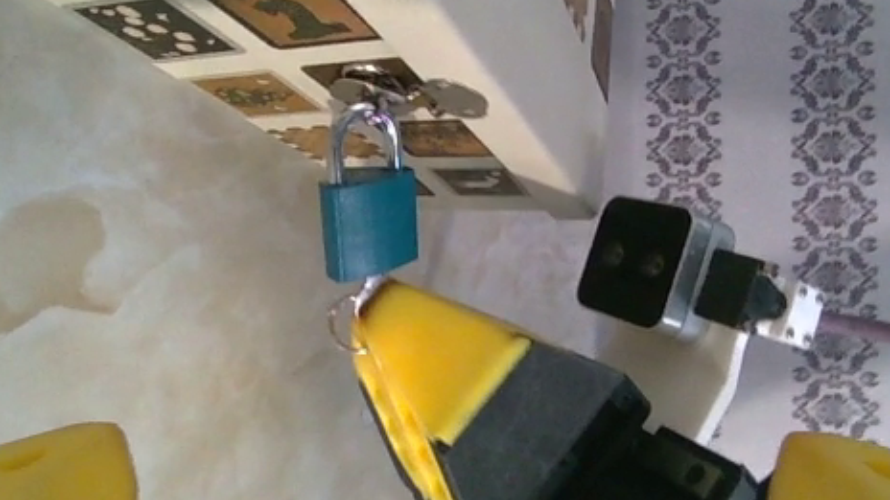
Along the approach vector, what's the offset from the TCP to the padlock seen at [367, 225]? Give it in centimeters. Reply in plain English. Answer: To be level with the padlock seen at [367, 225], the gripper must still advance 8.8 centimeters.
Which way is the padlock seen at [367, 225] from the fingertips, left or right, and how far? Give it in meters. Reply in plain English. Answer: In the left-right direction, the padlock seen at [367, 225] is displaced from the claw by 0.020 meters to the left.
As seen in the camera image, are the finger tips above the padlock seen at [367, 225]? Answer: No.
